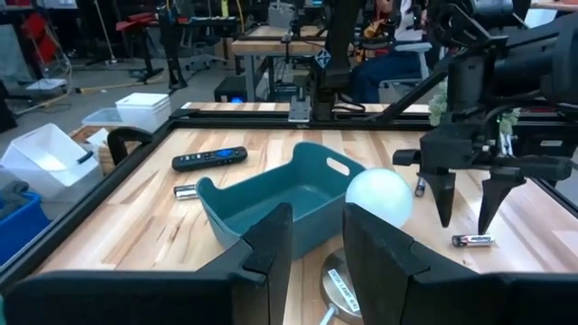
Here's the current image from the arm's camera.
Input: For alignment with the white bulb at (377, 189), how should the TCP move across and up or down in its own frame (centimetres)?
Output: right by 6 centimetres / down by 5 centimetres
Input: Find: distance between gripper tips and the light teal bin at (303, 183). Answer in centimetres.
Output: 37 centimetres
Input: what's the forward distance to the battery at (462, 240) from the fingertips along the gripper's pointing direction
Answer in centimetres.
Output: 22 centimetres
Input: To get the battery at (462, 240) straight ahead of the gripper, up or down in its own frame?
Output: down
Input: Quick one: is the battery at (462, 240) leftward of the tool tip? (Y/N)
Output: N
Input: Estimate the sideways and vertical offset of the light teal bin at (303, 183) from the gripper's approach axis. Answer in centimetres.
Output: right by 1 centimetre, down by 14 centimetres
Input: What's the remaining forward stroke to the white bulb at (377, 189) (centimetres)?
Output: 13 centimetres
